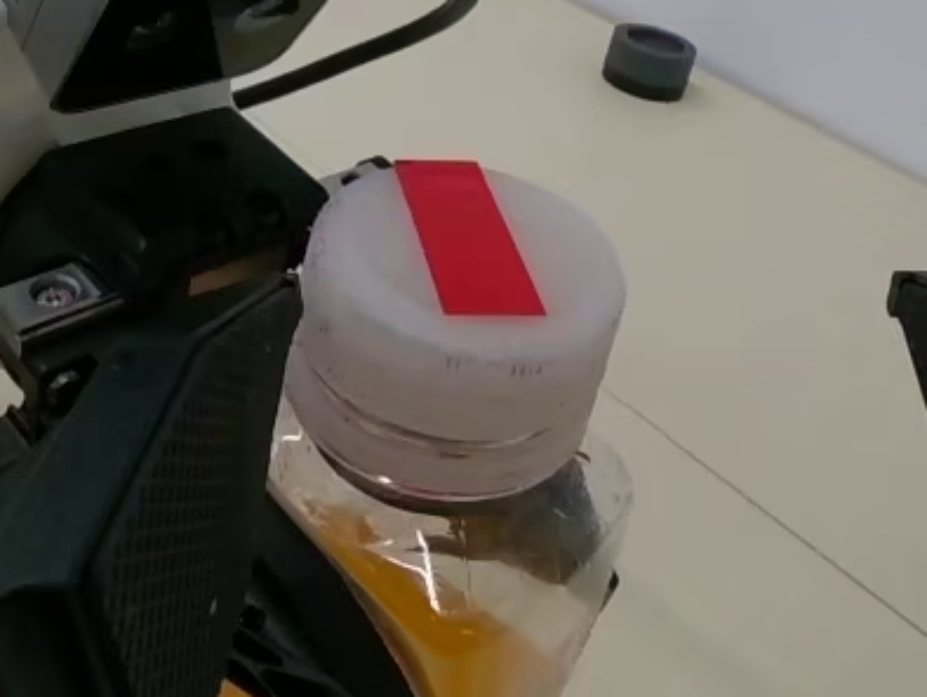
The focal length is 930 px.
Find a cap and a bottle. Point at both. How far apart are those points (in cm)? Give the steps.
Cap: pixel (445, 408), depth ≈ 11.1 cm
Bottle: pixel (438, 462), depth ≈ 11.4 cm
Gap across the image ≈ 0.7 cm
Depth gap = 11.4 − 11.1 = 0.3 cm
Distance = √(gap across the image² + depth gap²) = √(0.7² + 0.3²) = 0.8 cm
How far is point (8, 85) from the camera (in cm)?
13.8
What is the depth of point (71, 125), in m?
0.149
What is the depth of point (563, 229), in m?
0.133
